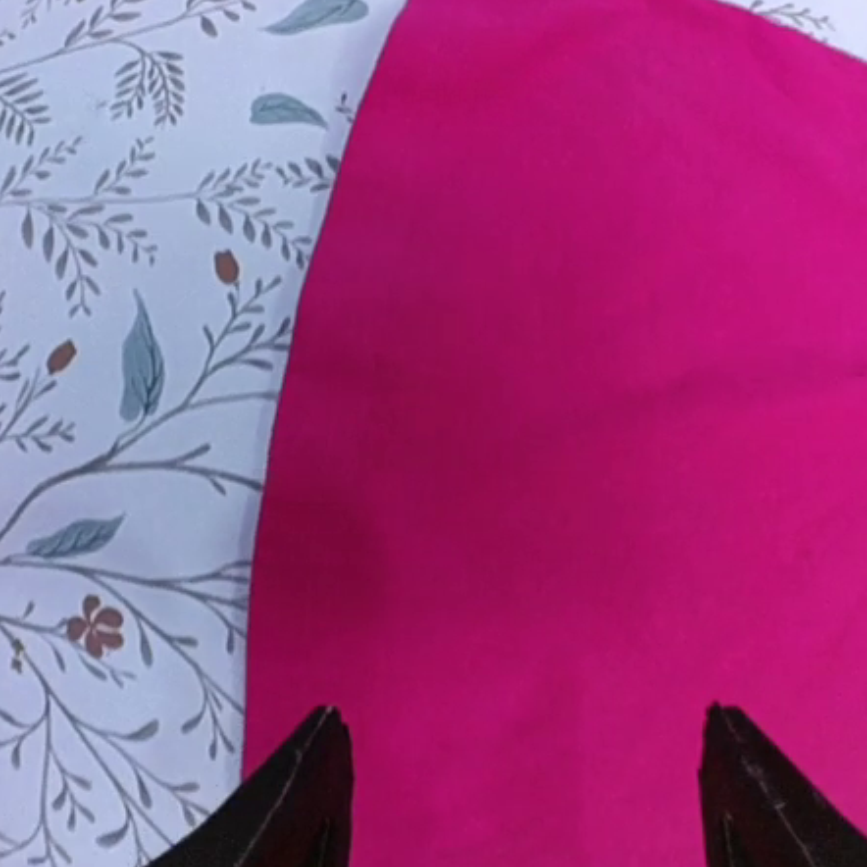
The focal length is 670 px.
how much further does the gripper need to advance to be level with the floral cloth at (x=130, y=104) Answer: That'd be 4.5 in.
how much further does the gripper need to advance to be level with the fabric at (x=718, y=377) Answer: That'd be 3.9 in.
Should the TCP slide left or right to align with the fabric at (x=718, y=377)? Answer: Looks like right.
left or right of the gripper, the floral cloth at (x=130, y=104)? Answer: Left, no doubt.
